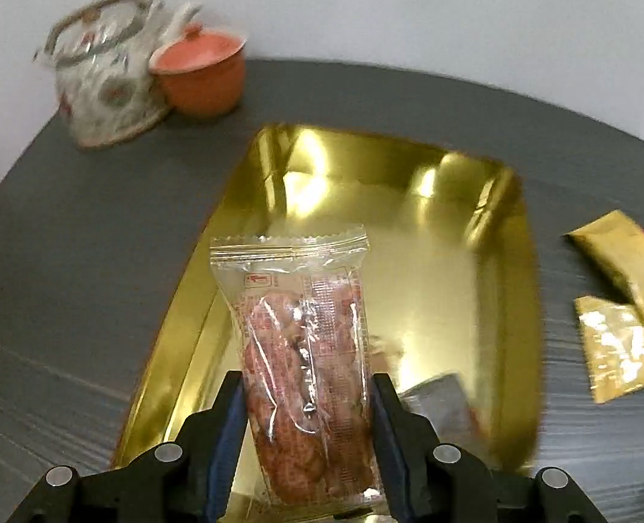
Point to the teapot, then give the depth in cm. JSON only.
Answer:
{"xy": [104, 74], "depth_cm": 26.3}

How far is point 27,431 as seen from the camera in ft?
0.553

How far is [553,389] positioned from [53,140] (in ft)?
1.730

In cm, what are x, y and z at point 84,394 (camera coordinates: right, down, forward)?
(-14.6, 8.1, 18.7)

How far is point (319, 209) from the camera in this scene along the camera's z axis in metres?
0.259

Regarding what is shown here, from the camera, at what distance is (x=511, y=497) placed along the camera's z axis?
6.2cm

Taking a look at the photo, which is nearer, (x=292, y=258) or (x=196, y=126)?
(x=292, y=258)

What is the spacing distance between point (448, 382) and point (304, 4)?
387mm

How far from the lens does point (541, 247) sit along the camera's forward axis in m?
0.247

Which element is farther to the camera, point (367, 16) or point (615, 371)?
point (367, 16)

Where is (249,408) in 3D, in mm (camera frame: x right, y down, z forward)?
(-22, 44, 105)

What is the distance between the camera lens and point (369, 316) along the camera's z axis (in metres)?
0.216

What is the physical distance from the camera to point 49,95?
45.2 cm

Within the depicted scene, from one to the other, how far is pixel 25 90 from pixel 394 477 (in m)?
0.724

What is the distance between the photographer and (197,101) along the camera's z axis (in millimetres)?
300

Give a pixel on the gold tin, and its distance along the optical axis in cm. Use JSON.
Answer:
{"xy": [432, 263], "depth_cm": 23.6}

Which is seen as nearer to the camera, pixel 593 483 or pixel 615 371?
pixel 593 483

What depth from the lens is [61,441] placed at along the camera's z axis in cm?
16.8

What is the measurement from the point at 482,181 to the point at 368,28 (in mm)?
237
